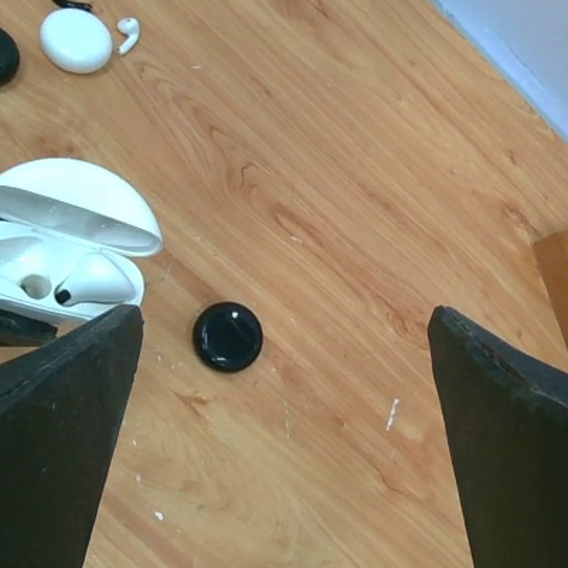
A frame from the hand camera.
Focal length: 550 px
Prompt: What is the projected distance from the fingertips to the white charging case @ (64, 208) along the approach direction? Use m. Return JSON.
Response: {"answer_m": 0.02}

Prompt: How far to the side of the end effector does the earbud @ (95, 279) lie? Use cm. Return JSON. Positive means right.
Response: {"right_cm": -5}

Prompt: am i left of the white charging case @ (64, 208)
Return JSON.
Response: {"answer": false}

